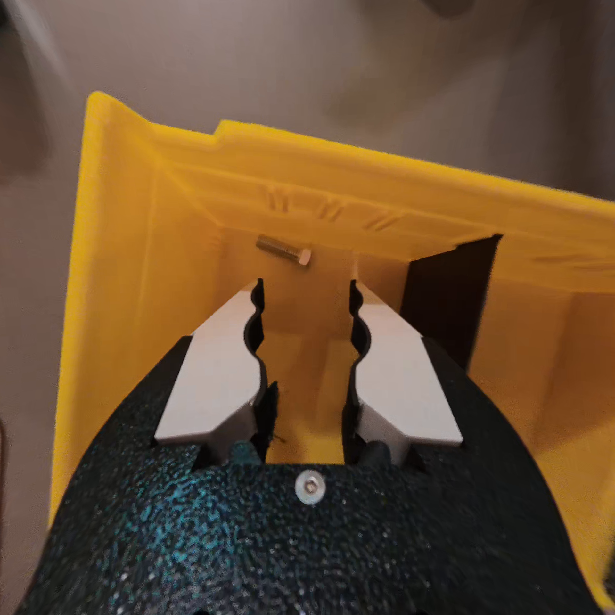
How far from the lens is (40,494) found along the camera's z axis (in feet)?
0.61

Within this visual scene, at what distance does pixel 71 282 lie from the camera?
74mm

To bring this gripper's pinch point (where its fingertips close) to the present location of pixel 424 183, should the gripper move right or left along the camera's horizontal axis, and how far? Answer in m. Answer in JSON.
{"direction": "right", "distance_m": 0.037}

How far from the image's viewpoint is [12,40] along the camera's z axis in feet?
0.50

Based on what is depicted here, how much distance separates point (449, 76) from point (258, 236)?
0.17 meters

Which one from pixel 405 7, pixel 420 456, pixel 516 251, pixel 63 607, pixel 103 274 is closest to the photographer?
pixel 63 607

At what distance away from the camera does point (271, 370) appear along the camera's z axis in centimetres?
18.8

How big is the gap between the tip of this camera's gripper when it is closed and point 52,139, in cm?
18.1

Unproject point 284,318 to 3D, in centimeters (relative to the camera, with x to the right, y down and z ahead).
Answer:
(-1.6, 0.8, 18.4)

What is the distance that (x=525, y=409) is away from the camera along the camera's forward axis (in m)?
0.20

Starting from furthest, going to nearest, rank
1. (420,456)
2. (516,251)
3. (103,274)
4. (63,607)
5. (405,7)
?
(405,7) → (516,251) → (103,274) → (420,456) → (63,607)

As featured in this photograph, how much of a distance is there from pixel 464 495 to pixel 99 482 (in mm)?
74

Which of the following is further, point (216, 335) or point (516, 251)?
point (516, 251)

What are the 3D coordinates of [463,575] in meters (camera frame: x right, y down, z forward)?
(0.024, 0.041, 0.040)

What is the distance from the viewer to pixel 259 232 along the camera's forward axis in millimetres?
171

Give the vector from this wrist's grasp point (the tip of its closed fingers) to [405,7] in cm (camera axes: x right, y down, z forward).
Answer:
(6.3, -17.9, 1.5)

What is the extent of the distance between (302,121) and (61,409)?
19.3 cm

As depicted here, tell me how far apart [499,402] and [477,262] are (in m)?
0.15

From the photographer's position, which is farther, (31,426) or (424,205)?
(31,426)

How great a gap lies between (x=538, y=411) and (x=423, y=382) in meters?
0.21

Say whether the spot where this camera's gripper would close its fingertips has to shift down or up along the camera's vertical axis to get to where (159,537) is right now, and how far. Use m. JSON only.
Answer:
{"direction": "down", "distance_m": 0.054}

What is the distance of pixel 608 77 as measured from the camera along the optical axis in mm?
183

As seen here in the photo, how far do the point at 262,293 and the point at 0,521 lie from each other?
0.26 meters

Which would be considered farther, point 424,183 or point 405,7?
point 405,7

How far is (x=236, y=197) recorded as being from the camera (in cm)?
11.8

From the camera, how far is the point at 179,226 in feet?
0.39

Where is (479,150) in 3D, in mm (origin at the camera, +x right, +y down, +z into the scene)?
(121, -110, 182)
